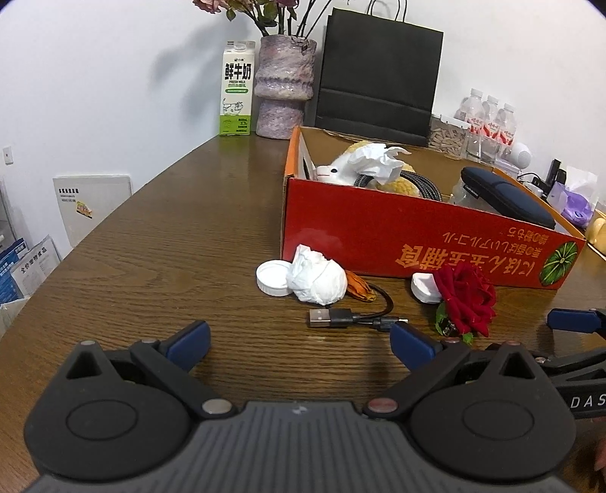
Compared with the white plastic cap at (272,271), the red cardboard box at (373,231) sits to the right in the photo.
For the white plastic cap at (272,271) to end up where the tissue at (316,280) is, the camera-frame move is 3.0 cm to the right, 0.4 cm down and 1.7 cm back.
